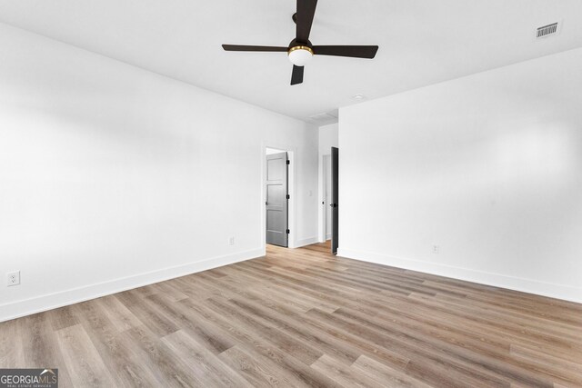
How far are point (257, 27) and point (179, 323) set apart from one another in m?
2.91

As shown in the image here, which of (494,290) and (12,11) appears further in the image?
(494,290)

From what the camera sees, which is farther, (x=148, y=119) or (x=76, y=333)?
(x=148, y=119)

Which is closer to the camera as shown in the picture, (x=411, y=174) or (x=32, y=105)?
(x=32, y=105)

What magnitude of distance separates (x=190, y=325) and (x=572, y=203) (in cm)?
430

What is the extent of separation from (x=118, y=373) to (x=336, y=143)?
542cm

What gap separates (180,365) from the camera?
1847mm

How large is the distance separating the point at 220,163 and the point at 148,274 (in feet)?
6.32

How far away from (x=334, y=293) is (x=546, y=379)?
6.01 feet

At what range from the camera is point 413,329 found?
2.34 m

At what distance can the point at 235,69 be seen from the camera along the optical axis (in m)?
3.40

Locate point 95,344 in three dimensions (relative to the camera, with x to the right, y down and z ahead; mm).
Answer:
(-1562, 1209, 2094)

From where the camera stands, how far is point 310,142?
605 cm

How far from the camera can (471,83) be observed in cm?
358

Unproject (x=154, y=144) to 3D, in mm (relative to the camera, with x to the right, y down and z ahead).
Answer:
(-1839, -672, 3512)

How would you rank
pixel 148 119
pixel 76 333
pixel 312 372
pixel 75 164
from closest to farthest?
pixel 312 372
pixel 76 333
pixel 75 164
pixel 148 119

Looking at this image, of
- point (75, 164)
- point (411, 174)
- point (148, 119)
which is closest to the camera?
point (75, 164)

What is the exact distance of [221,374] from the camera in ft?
5.76

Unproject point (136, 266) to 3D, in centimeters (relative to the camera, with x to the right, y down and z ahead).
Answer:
(-198, 93, 335)

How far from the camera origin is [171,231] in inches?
145

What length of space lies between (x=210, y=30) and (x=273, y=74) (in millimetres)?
1082

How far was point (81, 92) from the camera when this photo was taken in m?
2.91

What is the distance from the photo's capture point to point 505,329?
7.72ft
